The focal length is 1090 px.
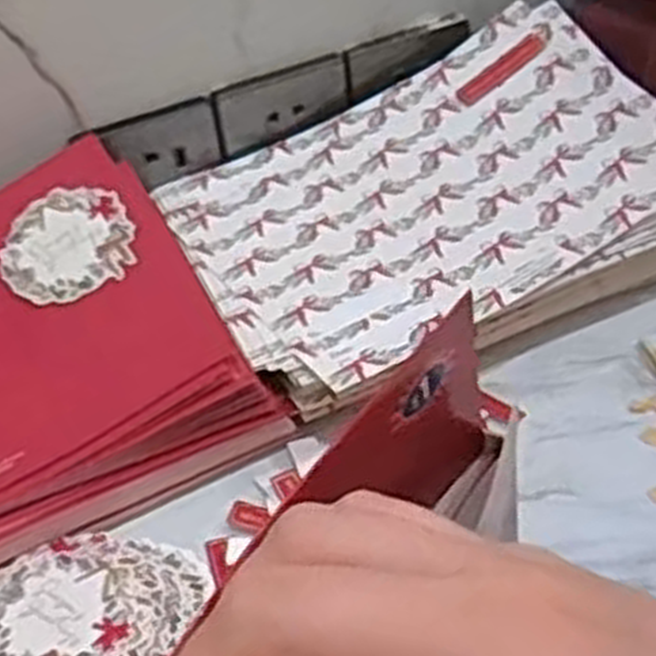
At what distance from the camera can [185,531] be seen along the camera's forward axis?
0.524 m

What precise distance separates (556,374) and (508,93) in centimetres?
17.5

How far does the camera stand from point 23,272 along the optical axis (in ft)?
1.868

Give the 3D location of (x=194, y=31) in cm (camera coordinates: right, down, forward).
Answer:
(-7.2, -16.1, 61.8)

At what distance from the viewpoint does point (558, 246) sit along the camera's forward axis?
22.50 inches

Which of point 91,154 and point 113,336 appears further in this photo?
point 91,154

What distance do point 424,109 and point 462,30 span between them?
6.3cm

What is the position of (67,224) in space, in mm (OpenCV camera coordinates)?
(-134, -52, 578)

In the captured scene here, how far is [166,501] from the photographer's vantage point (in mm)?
531

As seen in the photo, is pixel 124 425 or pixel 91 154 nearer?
pixel 124 425

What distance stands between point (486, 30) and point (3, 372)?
353 mm

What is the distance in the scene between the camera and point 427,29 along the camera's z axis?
2.212 feet

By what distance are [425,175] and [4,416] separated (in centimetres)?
26.6

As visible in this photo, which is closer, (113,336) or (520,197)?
(113,336)

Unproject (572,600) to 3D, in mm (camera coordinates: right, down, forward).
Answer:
(44, 49, 192)

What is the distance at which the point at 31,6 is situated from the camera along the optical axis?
57.4 cm

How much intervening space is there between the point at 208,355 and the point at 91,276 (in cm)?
7.9

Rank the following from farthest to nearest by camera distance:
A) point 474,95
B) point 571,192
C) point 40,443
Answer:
point 474,95
point 571,192
point 40,443

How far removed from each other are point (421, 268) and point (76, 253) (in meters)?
0.177

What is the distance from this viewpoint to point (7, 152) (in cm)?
62.0

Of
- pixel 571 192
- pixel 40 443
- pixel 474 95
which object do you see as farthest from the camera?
pixel 474 95

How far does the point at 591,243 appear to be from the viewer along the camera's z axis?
56.7 cm

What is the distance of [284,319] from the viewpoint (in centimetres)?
55.5
